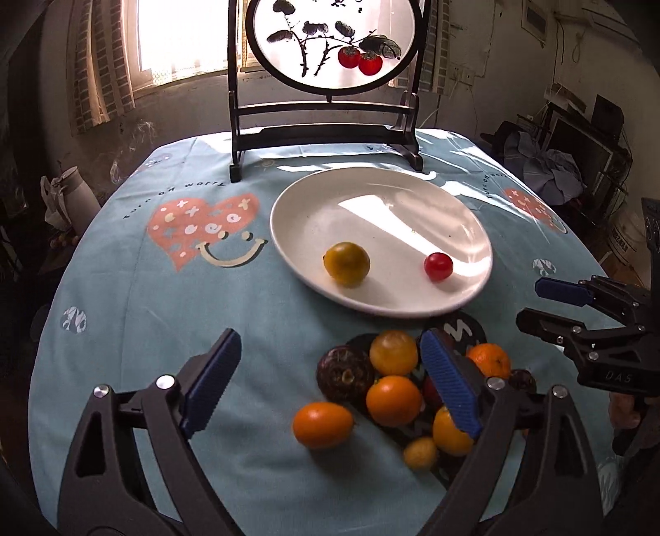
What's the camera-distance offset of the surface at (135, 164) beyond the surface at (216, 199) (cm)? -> 38.7
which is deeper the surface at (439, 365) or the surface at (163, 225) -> surface at (163, 225)
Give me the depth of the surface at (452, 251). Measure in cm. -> 28.0
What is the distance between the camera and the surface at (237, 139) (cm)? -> 37.6
